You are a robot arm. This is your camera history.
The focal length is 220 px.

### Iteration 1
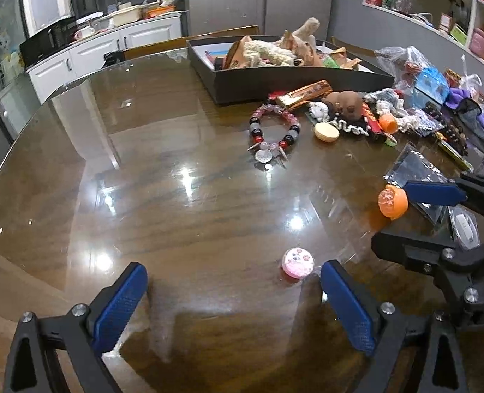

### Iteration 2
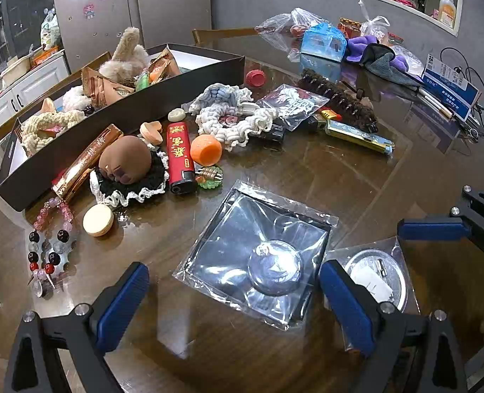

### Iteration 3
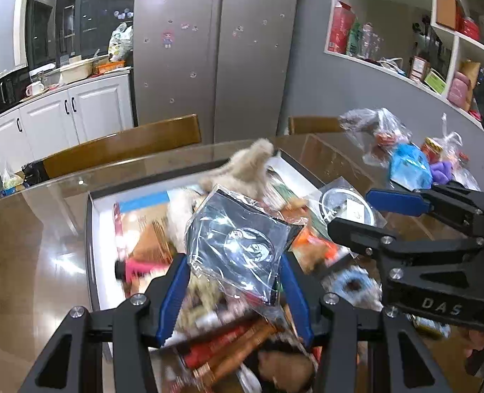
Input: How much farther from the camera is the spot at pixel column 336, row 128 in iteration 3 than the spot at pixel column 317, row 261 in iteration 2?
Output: 23.4 inches.
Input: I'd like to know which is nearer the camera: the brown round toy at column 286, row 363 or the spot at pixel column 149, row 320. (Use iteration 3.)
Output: The spot at pixel column 149, row 320.
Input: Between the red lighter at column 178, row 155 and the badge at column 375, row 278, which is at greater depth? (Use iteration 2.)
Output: The red lighter.
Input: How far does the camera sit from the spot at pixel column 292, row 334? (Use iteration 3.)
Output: 6.5 inches.
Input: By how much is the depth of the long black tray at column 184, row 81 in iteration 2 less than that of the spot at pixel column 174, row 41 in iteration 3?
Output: 24.9 inches.
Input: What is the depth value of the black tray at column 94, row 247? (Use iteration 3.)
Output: 7.9 inches.
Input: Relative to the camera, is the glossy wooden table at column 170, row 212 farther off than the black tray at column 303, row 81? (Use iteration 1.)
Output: Nope.
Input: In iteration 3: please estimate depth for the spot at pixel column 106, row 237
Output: 9.0 inches.
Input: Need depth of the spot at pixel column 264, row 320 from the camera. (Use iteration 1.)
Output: 4.1 inches.
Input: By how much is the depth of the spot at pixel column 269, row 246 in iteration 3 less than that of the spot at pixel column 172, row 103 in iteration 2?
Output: 3.0 inches.
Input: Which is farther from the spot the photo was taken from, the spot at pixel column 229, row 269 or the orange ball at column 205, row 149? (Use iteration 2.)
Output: The orange ball at column 205, row 149.
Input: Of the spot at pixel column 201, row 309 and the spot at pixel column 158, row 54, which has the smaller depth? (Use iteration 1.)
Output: The spot at pixel column 201, row 309.
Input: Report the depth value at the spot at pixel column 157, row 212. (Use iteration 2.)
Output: 5.6 inches.
